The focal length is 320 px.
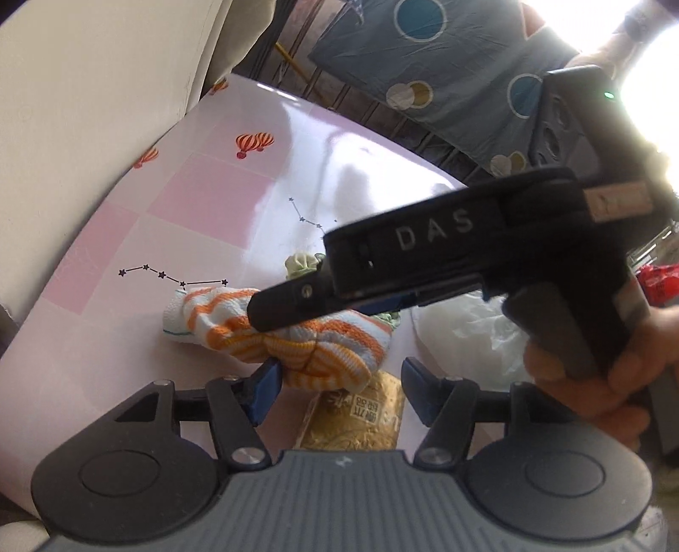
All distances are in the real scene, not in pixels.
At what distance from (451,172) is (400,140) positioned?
1.032 ft

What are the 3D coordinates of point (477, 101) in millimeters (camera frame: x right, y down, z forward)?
(597, -830, 1136)

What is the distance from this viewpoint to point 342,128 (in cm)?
43.2

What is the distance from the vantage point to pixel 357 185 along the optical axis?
1.218 ft

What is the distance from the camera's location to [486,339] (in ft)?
0.758

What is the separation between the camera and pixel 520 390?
0.083 m

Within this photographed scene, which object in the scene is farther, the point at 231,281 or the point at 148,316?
the point at 231,281

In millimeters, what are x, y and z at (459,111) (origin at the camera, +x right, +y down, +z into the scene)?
(525, -796, 1193)

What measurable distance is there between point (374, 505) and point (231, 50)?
0.459m

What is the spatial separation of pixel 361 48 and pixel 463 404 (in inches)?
55.90

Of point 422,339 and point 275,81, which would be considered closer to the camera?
point 422,339

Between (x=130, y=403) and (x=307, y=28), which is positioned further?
(x=307, y=28)

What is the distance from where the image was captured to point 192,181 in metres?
0.261

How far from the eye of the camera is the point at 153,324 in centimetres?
18.1

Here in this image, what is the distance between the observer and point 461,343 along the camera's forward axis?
0.779ft

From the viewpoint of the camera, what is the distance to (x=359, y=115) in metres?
1.377

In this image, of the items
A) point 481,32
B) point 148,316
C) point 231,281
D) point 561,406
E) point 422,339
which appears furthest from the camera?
point 481,32

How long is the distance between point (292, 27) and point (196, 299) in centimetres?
148.6

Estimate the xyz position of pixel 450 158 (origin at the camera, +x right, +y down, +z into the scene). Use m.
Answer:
(0.541, -0.654, 1.441)

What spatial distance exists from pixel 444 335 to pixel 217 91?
0.416m

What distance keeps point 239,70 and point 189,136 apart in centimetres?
39.7

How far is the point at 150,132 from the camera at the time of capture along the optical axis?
0.806ft

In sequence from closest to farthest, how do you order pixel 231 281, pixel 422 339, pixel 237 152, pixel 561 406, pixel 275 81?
1. pixel 561 406
2. pixel 231 281
3. pixel 422 339
4. pixel 237 152
5. pixel 275 81
